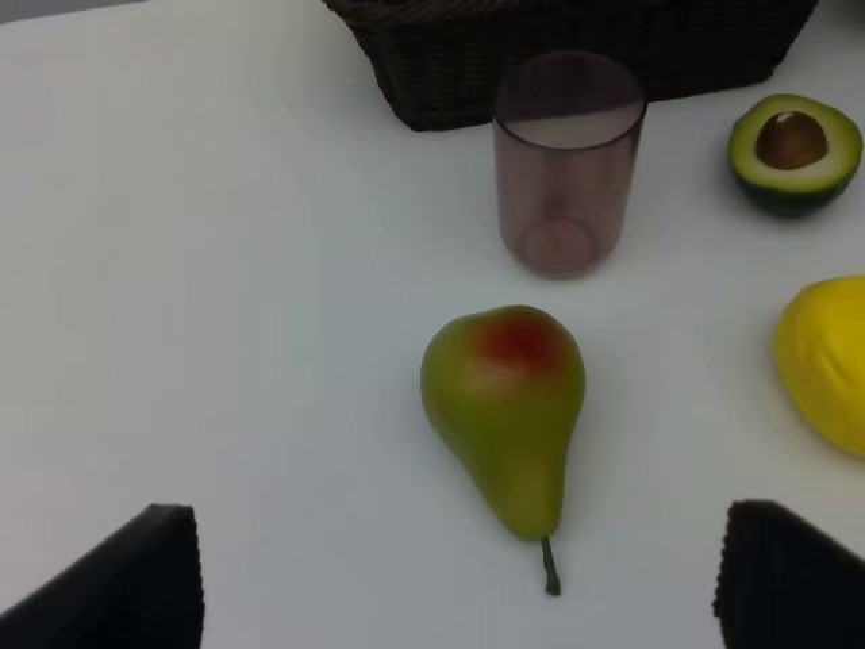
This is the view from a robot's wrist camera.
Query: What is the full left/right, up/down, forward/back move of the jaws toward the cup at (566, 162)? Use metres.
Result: 0.053 m to the right, 0.003 m up and 0.252 m forward.
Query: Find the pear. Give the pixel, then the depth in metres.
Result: (503, 407), 0.333 m
